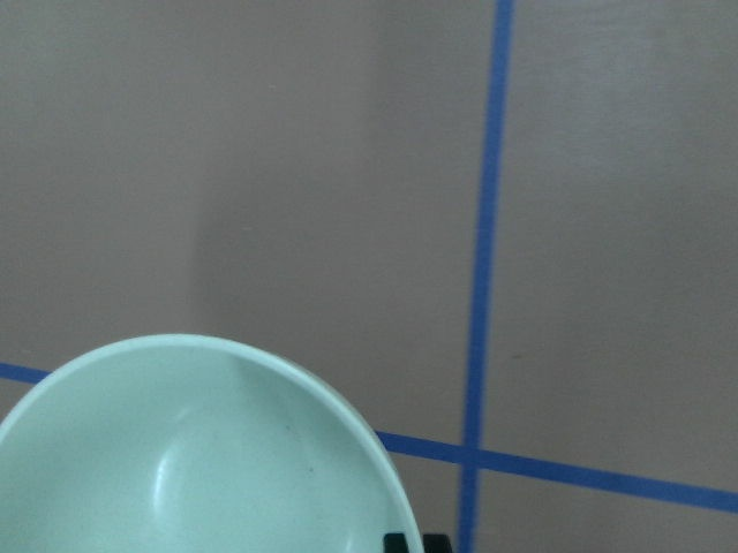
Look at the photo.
In camera coordinates, the surface at (548, 33) has a depth of 0.28 meters.
From the lens, the surface at (104, 341) is about 0.33 meters away.
Along the camera's viewing axis, the surface at (600, 414) is 0.26 meters out.
